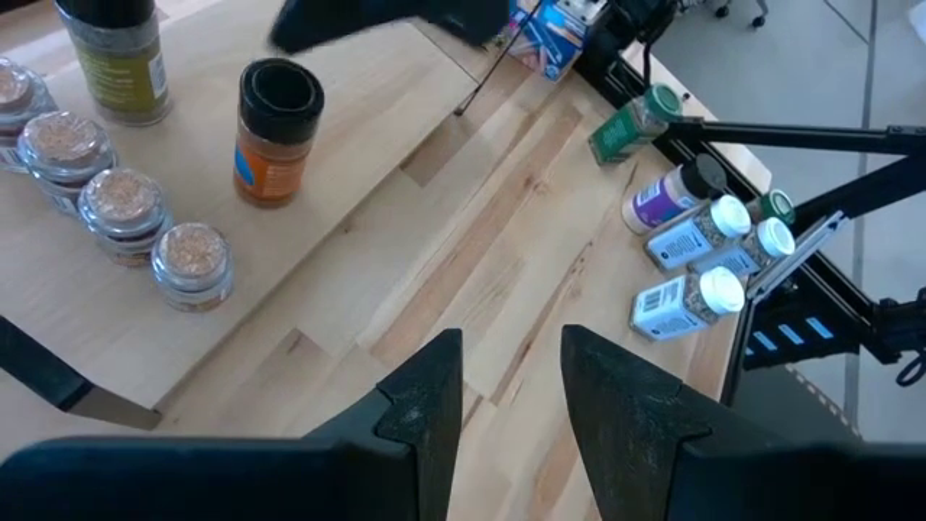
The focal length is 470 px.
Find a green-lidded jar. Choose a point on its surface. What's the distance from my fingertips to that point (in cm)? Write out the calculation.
Where the fingertips would meet: pixel (509, 346), depth ≈ 11.0 cm
Green-lidded jar: pixel (644, 116), depth ≈ 51.8 cm
Ahead = object depth − fingertip depth = 51.8 − 11.0 = 40.8 cm
Right of the fingertips ≈ 18.8 cm
Down from the fingertips ≈ -18.3 cm
Distance = √(ahead² + right² + down²) = √(40.8² + 18.8² + (-18.3)²) = 48.5 cm
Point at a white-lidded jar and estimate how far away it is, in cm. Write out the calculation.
Location: (718, 223)
Edges: (654, 259), (745, 208)
Span in pixels = √((745 − 654)² + (259 − 208)²) = 104 px
Actual span ≈ 11.0 cm
Depth = focal length × actual span / span in pixels = 470 × 11.0 / 104 = 49.7 cm
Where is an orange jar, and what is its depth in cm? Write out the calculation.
Location: (281, 106)
Edges: (240, 130), (313, 135)
Span in pixels = √((313 − 240)² + (135 − 130)²) = 73 px
Actual span ≈ 3.9 cm
Depth = focal length × actual span / span in pixels = 470 × 3.9 / 73 = 25.1 cm
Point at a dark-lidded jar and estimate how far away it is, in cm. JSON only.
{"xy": [110, 26], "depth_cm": 24.7}
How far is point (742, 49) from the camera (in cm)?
287.6
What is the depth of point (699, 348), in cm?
55.1
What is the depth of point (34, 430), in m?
0.27
